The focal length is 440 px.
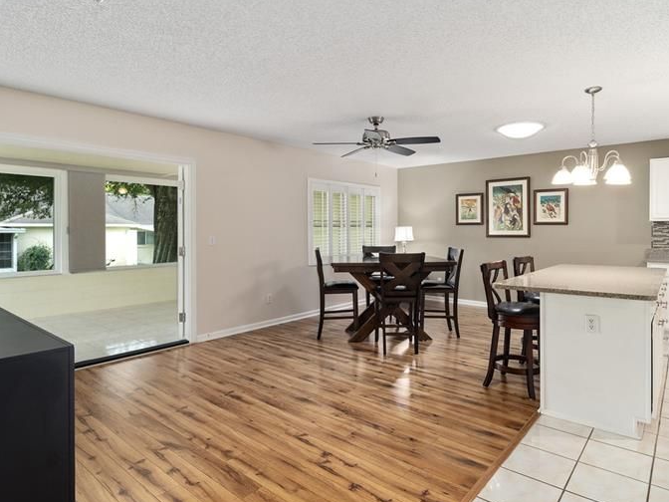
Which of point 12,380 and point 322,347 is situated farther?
point 322,347

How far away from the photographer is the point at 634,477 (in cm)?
215

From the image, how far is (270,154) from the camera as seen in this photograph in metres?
5.50

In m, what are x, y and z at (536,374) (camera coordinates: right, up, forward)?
(1.63, -0.99, 3.51)

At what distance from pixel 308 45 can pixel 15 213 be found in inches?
226

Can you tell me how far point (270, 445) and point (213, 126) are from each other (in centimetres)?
342

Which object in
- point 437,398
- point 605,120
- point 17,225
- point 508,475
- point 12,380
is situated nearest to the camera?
point 12,380

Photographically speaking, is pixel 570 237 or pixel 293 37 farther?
pixel 570 237

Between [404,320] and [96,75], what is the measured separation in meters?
3.52

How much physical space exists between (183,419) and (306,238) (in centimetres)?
340

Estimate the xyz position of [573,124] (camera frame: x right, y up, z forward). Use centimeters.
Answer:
(253, 134, 445)

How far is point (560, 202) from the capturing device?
19.6ft

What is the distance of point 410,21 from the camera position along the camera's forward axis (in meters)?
2.32

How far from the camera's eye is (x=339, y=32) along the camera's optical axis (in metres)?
2.47

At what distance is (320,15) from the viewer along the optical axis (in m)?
2.28

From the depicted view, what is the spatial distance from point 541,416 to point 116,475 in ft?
8.25

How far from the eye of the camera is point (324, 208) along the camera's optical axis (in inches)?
250

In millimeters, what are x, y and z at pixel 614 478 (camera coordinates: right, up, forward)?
(1378, -1111, 2142)

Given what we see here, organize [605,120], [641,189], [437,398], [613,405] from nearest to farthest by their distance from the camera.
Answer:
[613,405] → [437,398] → [605,120] → [641,189]

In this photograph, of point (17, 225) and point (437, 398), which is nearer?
point (437, 398)

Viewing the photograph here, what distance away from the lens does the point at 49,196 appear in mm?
6557

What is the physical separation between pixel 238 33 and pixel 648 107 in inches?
144

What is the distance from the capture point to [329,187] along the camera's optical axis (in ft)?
21.0
